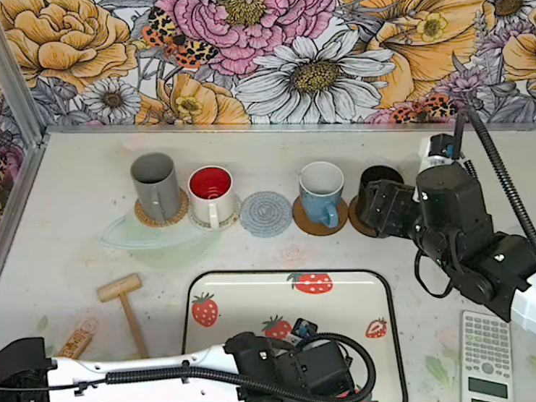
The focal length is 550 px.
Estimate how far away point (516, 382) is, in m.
0.870
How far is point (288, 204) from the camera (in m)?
1.102
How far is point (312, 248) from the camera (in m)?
1.038
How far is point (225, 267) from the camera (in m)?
1.012
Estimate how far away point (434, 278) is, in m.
1.006
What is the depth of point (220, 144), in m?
1.233
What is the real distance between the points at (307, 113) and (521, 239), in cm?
74.3
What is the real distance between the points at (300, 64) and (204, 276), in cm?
48.6
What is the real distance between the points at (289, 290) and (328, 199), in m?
0.178
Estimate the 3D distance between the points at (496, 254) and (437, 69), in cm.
68.0
